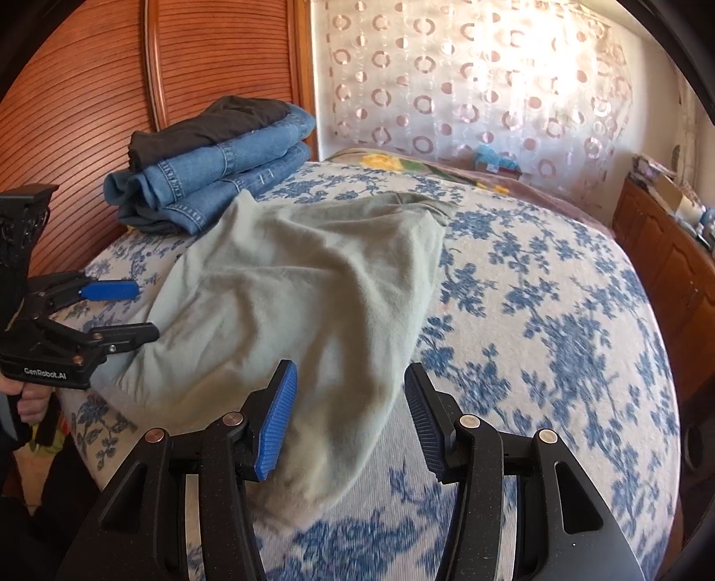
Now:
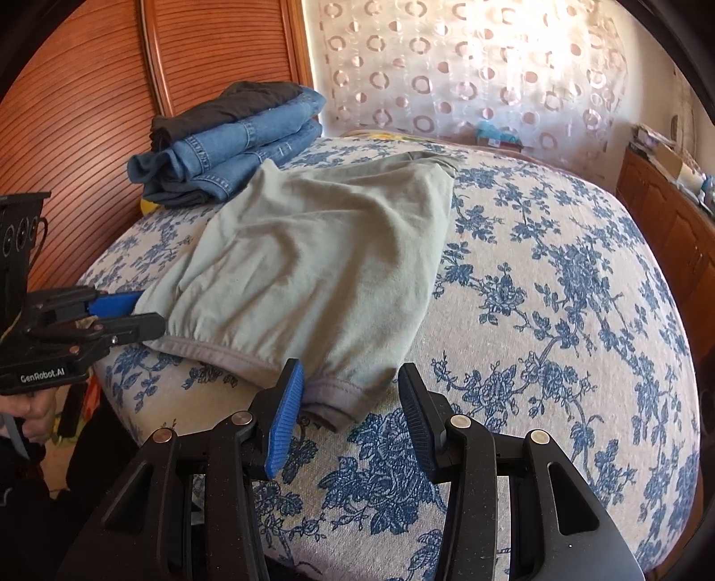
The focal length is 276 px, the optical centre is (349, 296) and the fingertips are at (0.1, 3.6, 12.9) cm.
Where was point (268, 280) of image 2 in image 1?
[224, 356]
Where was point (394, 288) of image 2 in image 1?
[358, 387]
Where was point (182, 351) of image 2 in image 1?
[137, 418]
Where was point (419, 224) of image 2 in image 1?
[396, 300]
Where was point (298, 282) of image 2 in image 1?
[255, 363]
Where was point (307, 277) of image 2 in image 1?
[264, 359]
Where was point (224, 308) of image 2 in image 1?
[177, 383]
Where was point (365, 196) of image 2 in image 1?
[339, 253]
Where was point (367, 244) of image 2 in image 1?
[334, 323]
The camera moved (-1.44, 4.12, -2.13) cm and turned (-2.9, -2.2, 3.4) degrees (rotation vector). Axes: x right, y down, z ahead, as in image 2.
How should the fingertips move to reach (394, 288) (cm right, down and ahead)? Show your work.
In image 1: (358, 387)
Lens distortion: small
Corrected for the turn = (358, 387) rotated by (2.9, 2.2, -3.4) degrees = (373, 371)
Disparity in y = 371 - 288 = 83 px
Pixels from centre = 371 - 296 = 75 px
Depth = (focal length * move down - pixels from centre * move ahead) / disparity = (276 * 4.12 - 75 * (-2.13)) / 83 = (1137.12 - (-159.75)) / 83 = 1296.87 / 83 = 15.6 cm
Right of the camera = (x - centre x) * depth / focal length = (394 - 349) * 15.6 / 276 = 2.5 cm
Down from the camera = (y - centre y) * depth / focal length = (288 - 296) * 15.6 / 276 = -0.5 cm
From the fingertips = (right, down, depth) - fingertips = (2.5, -0.5, 15.6) - (0.1, 3.6, 12.9) = (2.4, -4.1, 2.7) cm
Is that point where the fingertips would close? no
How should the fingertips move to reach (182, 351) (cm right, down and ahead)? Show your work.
In image 1: (137, 418)
Lens distortion: too large to triangulate
Depth by eye ~ 14.3 cm
Right of the camera ~ -10.2 cm
Down from the camera ~ 3.4 cm
From the fingertips = (right, down, depth) - fingertips = (-10.2, 3.4, 14.3) - (0.1, 3.6, 12.9) = (-10.3, -0.2, 1.4) cm
Is that point where the fingertips would close? no
